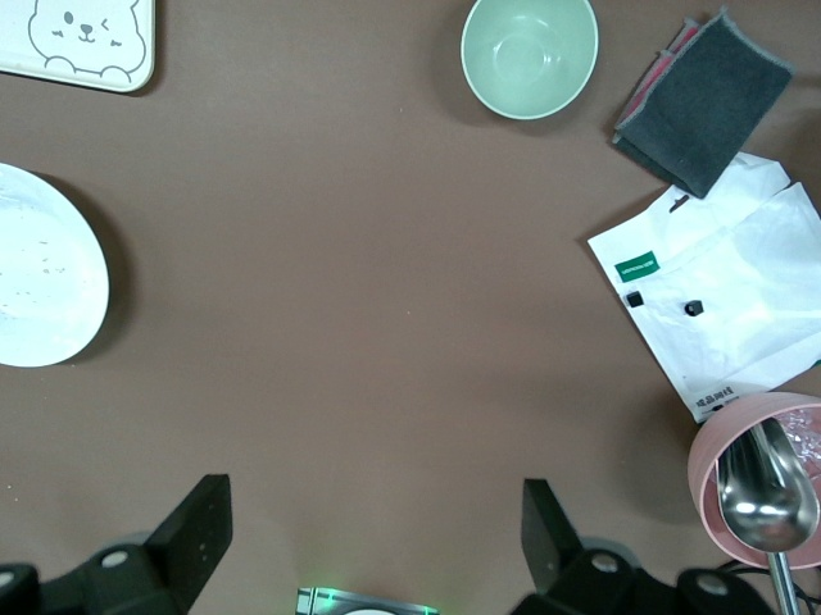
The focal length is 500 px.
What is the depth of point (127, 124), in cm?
51.5
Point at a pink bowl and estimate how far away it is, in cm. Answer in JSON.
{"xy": [748, 410], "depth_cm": 51.2}
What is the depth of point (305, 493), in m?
0.635
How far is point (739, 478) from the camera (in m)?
0.540
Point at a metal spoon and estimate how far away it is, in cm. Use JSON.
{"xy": [767, 500], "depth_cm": 53.5}
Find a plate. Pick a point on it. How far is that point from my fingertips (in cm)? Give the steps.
Where the fingertips would meet: pixel (381, 490), depth: about 16.4 cm
Plate: pixel (53, 263), depth: about 55.3 cm
Ahead = object depth - fingertip depth = 55.3 - 16.4 = 38.9 cm
Right of the fingertips: about -39.5 cm
Down from the fingertips: about -11.2 cm
Total distance = sqrt(ahead^2 + right^2 + down^2) = sqrt(38.9^2 + (-39.5)^2 + (-11.2)^2) = 56.6 cm
